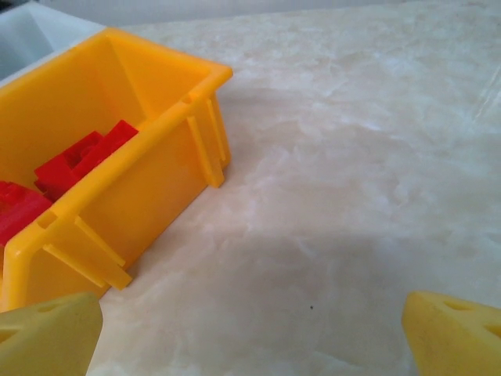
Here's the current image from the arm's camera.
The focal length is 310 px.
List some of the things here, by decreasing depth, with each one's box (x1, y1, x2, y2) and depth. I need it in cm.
white plastic bin: [0, 2, 104, 87]; 27.8 cm
red plastic block: [35, 132, 103, 201]; 20.2 cm
red plastic block: [74, 121, 138, 177]; 19.9 cm
red plastic block: [0, 181, 52, 247]; 17.7 cm
yellow plastic bin: [0, 28, 232, 310]; 14.5 cm

